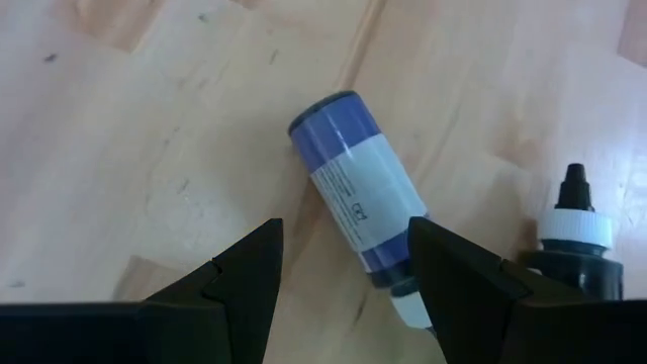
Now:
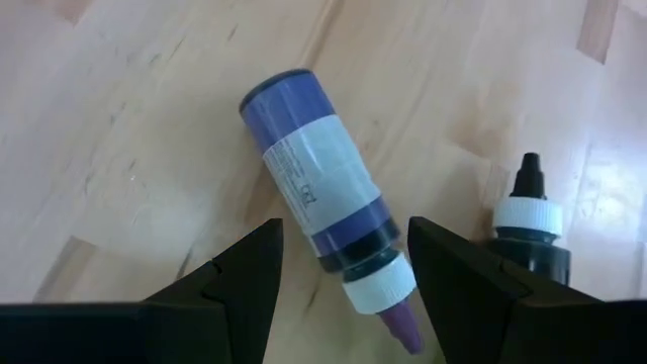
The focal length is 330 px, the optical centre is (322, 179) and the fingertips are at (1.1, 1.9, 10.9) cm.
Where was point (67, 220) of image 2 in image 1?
[129, 238]
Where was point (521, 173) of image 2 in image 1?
[565, 184]
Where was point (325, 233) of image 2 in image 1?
[374, 249]
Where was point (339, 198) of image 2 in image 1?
[389, 215]
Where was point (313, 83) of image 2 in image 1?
[359, 104]
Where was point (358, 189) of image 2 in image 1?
[406, 206]
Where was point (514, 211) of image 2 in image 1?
[560, 223]
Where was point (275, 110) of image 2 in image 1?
[323, 132]
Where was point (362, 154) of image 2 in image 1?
[406, 169]
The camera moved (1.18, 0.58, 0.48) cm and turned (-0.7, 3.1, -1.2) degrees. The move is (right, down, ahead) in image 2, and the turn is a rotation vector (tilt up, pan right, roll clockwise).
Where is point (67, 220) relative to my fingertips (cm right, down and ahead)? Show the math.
Same point in image 1: (129, 238)
Lens distortion: small
Without the rotation = (129, 238) rotated by (0.7, -3.1, 1.2) degrees = (103, 231)
Disparity in x = 103 - 67 = 36 px
Pixels from centre = 103 - 322 = -219 px
Depth = (focal length · move right - pixels from centre · move ahead) / disparity = (330 · 1.18 - (-219) · 0.48) / 36 = (389.4 - (-105.12)) / 36 = 494.52 / 36 = 13.7 cm
Right of the camera ≈ -10.8 cm
Down from the camera ≈ 1.8 cm
Offset = (right, down, depth) - fingertips = (-10.8, 1.8, 13.7) - (1.1, 1.9, 10.9) = (-11.9, -0.1, 2.8) cm
Between the fingers? no
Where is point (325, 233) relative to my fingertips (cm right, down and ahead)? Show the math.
Same point in image 1: (374, 249)
Lens distortion: small
Without the rotation = (374, 249) rotated by (0.7, -3.1, 1.2) degrees = (354, 245)
Disparity in x = 354 - 325 = 29 px
Pixels from centre = 354 - 322 = 32 px
Depth = (focal length · move right - pixels from centre · move ahead) / disparity = (330 · 1.18 - 32 · 0.48) / 29 = (389.4 - 15.36) / 29 = 374.04 / 29 = 12.9 cm
Right of the camera = (x - centre x) · depth / focal length = (325 - 322) · 12.9 / 330 = 0.1 cm
Down from the camera = (y - centre y) · depth / focal length = (233 - 179) · 12.9 / 330 = 2.1 cm
Offset = (right, down, depth) - fingertips = (0.1, 2.1, 12.9) - (1.1, 1.9, 10.9) = (-1.0, 0.2, 2.0) cm
Between the fingers? no
